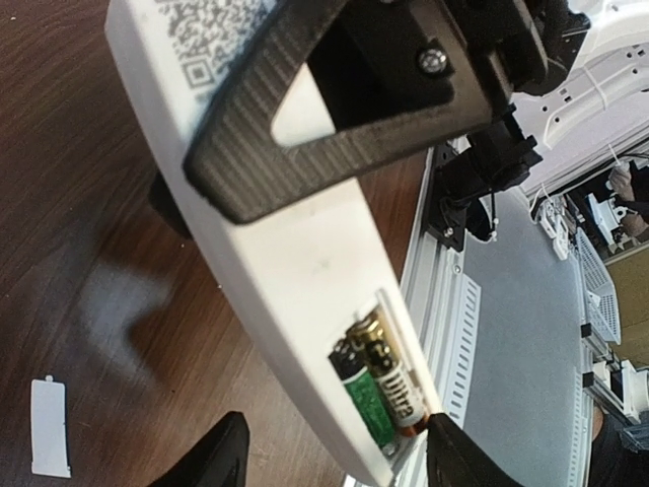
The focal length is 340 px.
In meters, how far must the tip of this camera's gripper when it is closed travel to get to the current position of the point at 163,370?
0.160

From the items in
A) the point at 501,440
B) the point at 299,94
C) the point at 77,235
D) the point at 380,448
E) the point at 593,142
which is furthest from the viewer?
the point at 593,142

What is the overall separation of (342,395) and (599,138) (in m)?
0.692

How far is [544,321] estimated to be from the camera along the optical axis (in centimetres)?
49.4

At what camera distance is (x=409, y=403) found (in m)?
0.088

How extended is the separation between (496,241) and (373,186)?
0.239 m

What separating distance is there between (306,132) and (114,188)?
0.761ft

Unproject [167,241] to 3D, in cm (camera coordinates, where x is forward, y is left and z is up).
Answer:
(23.6, 12.4, 0.9)

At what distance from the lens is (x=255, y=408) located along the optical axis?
0.225 meters

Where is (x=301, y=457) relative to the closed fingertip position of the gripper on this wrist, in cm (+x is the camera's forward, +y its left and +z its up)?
(13.4, 2.5, -10.0)

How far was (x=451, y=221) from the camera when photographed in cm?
42.2

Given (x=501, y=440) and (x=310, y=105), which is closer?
(x=310, y=105)

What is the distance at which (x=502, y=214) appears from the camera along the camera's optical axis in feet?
1.767

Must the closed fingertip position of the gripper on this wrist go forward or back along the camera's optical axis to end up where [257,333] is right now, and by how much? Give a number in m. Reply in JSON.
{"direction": "back", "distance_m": 0.022}

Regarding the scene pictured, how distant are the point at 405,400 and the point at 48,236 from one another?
0.817ft

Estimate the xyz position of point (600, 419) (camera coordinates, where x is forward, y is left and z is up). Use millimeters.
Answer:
(536, -595, -368)

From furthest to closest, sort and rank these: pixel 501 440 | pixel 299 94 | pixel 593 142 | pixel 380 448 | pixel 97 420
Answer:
pixel 593 142 → pixel 501 440 → pixel 97 420 → pixel 380 448 → pixel 299 94

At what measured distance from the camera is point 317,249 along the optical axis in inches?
2.74

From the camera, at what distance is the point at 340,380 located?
0.075 metres

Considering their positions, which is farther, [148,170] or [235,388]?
[148,170]

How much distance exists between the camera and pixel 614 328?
833mm

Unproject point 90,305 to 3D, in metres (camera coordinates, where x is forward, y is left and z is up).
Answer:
(0.189, 0.163, -0.035)

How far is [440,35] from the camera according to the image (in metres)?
0.072

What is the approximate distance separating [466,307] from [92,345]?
38.2cm

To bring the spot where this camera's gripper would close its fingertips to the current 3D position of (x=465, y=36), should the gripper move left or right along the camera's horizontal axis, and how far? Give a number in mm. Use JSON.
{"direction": "right", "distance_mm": 36}

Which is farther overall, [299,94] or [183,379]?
[183,379]

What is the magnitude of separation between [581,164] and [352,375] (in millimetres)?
699
